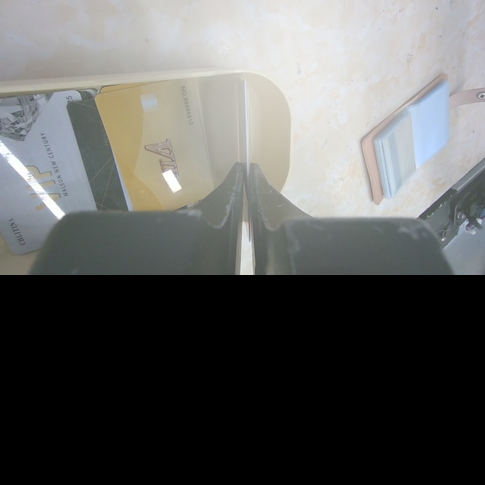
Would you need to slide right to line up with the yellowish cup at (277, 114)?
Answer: Yes
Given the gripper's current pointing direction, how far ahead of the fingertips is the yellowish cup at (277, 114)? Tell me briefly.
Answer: Around 3.2 cm to go.
